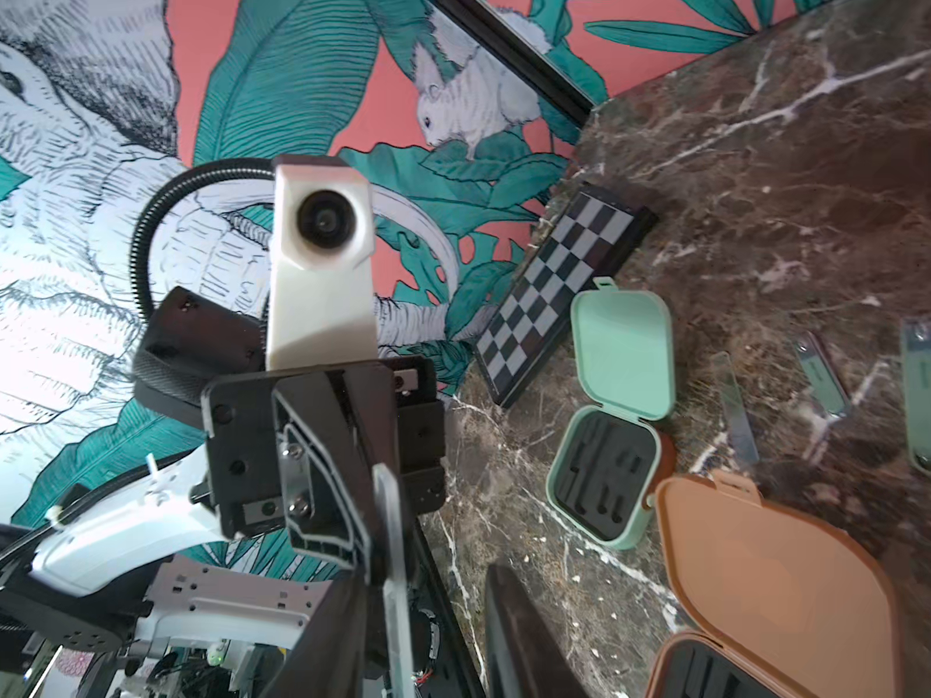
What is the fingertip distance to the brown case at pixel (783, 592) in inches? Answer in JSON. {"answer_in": 9.1}
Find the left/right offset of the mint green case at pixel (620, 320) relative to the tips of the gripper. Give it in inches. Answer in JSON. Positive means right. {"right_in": 6.9}
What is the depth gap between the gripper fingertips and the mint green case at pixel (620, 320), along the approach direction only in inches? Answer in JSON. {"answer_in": 10.4}
